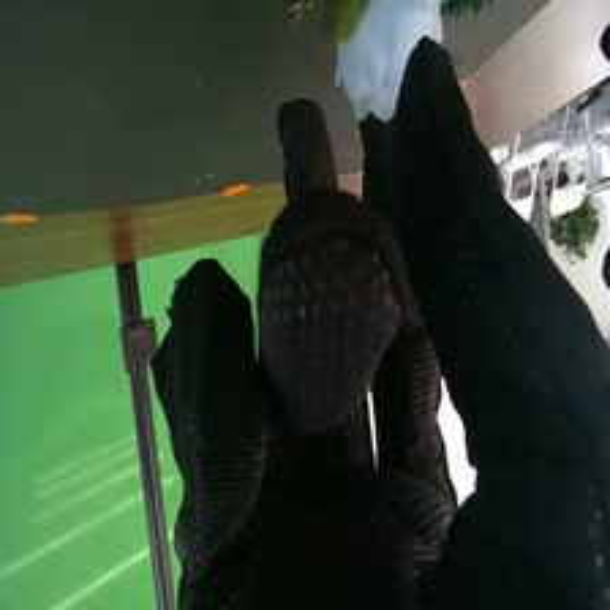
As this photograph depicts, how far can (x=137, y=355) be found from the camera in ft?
1.16

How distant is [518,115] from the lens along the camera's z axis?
327 millimetres

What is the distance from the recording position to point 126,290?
1.172ft

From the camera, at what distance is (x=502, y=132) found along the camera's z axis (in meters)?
0.36

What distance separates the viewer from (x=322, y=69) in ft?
0.57
